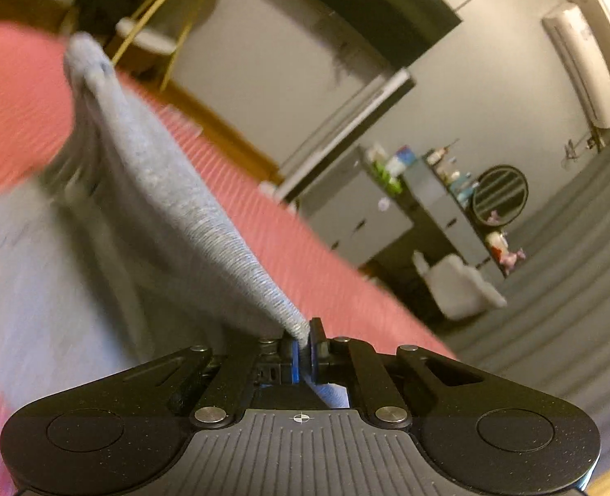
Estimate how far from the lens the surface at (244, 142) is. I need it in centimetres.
172.4 centimetres
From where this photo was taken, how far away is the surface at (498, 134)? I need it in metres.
1.498 metres
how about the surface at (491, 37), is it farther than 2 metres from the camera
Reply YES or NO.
NO
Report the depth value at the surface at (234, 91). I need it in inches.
60.9 inches
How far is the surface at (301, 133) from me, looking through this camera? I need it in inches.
66.5 inches
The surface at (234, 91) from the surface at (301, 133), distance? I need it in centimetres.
45.9 centimetres
